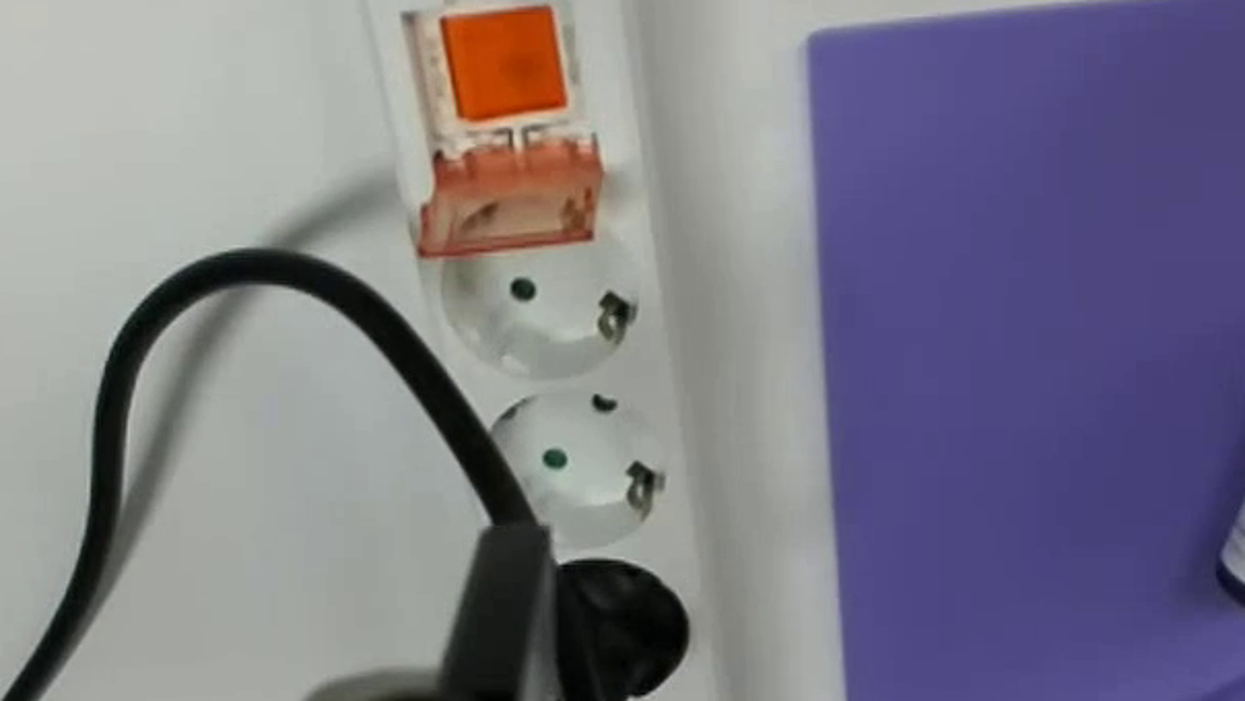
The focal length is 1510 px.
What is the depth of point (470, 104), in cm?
29.7
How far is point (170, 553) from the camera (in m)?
0.396
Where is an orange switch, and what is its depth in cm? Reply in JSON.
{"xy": [503, 46], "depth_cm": 29.0}
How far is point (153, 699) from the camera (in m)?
0.421
